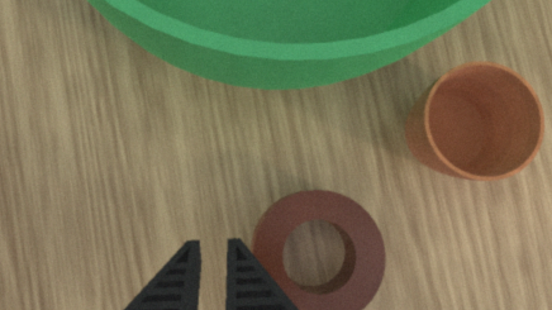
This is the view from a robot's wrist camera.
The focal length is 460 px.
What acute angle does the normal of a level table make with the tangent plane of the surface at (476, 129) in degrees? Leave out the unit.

89

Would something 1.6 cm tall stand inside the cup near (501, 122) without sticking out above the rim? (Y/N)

Y

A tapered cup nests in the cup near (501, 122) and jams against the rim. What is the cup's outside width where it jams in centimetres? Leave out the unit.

4.7

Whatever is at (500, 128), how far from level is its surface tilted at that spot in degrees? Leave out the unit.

78

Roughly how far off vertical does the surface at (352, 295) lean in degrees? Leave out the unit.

90

